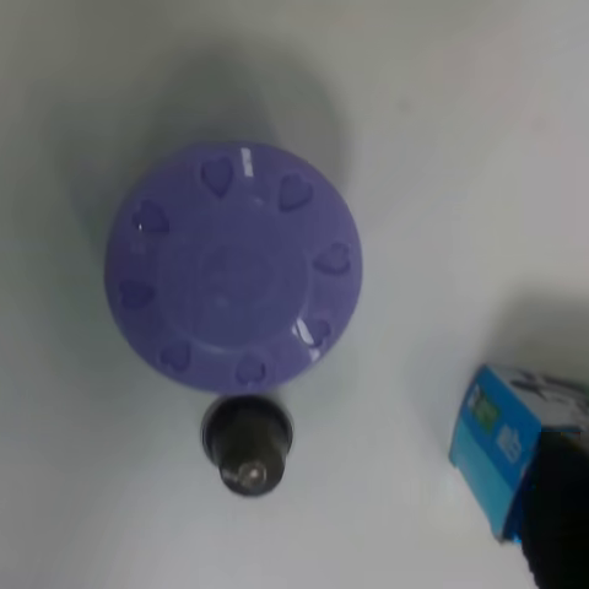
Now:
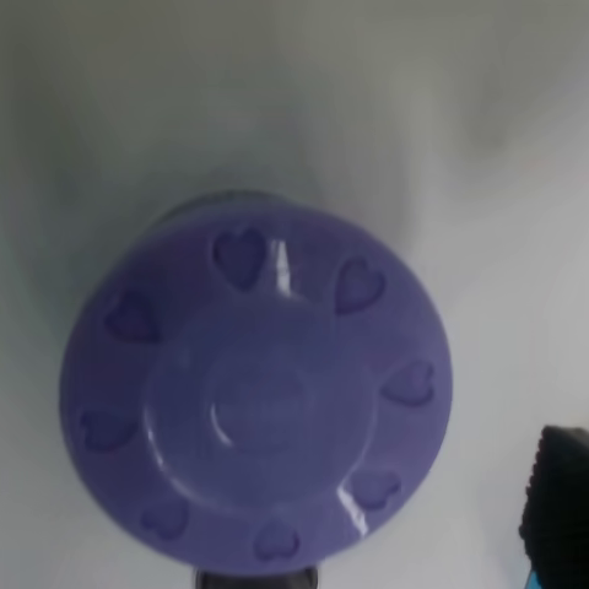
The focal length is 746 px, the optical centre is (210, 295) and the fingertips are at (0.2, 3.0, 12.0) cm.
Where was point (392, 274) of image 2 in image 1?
[317, 185]
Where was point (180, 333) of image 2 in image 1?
[181, 226]
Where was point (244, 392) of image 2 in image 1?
[223, 264]
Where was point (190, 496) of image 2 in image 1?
[191, 337]
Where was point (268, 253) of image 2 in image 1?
[235, 172]
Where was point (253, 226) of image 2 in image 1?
[225, 155]
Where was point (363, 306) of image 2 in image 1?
[298, 205]
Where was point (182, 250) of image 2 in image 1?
[181, 172]
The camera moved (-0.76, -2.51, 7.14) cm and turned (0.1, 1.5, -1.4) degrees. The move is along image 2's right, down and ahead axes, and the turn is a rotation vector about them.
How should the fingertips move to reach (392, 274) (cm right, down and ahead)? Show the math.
Same point in image 1: (317, 185)
Lens distortion: small
Corrected for the turn = (317, 185) rotated by (-0.1, -1.5, 1.4) degrees = (300, 189)
Parallax in x = 300 − 392 = -92 px
Pixels from centre = 300 − 210 = 90 px
Depth = (focal length × move right − pixels from centre × move ahead) / parallax = (746 × (-0.76) − 90 × 7.14) / (-92) = (-566.96 − 642.6) / (-92) = -1209.56 / (-92) = 13.1 cm
Right of the camera = (x − centre x) × depth / focal length = (392 − 210) × 13.1 / 746 = 3.2 cm
Down from the camera = (y − centre y) × depth / focal length = (274 − 295) × 13.1 / 746 = -0.4 cm
From the fingertips = (right, down, depth) − fingertips = (3.2, -0.4, 13.1) − (0.2, 3.0, 12.0) = (3.0, -3.4, 1.1) cm
Between the fingers? no
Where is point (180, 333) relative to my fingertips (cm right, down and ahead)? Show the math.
Same point in image 1: (181, 226)
Lens distortion: small
Corrected for the turn = (181, 226) rotated by (-0.1, -1.5, 1.4) degrees = (163, 226)
Parallax in y = 226 − 333 = -107 px
Pixels from centre = 226 − 295 = -69 px
Depth = (focal length × move down − pixels from centre × move ahead) / parallax = (746 × (-2.51) − (-69) × 7.14) / (-107) = (-1872.46 − (-492.66)) / (-107) = -1379.8 / (-107) = 12.9 cm
Right of the camera = (x − centre x) × depth / focal length = (180 − 210) × 12.9 / 746 = -0.5 cm
Down from the camera = (y − centre y) × depth / focal length = (333 − 295) × 12.9 / 746 = 0.7 cm
From the fingertips = (right, down, depth) − fingertips = (-0.5, 0.7, 12.9) − (0.2, 3.0, 12.0) = (-0.7, -2.3, 0.9) cm
Between the fingers? no
